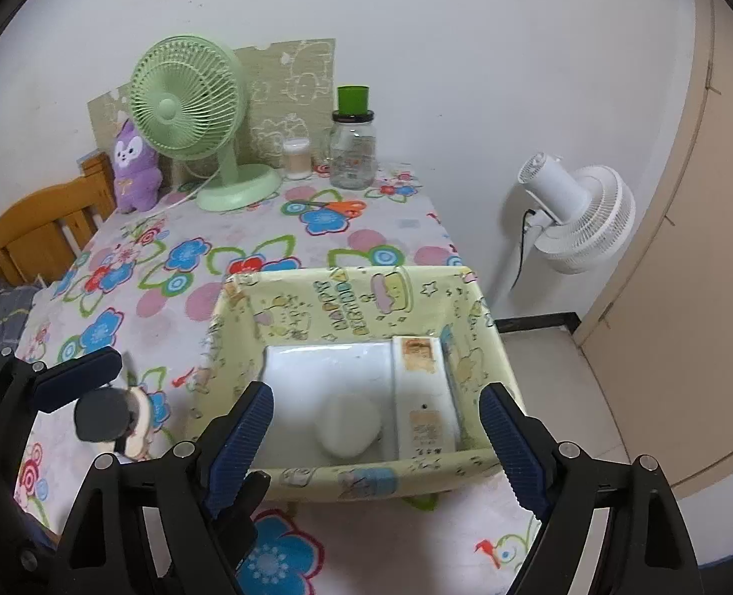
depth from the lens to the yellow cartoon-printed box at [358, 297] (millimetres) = 247
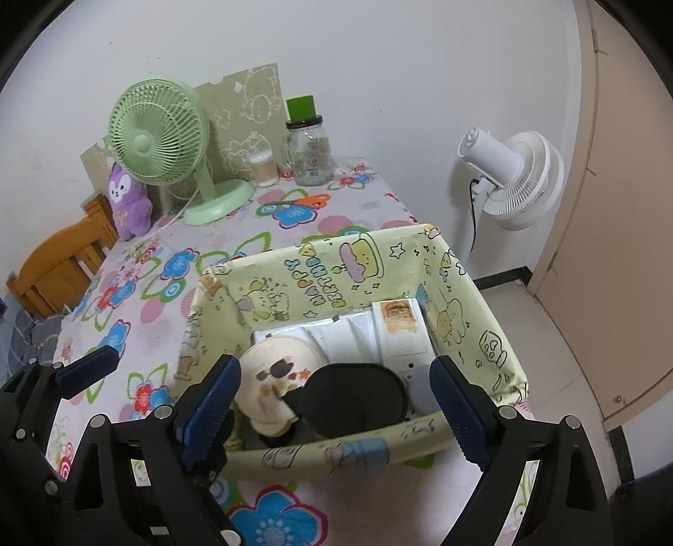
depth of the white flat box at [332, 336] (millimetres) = 201
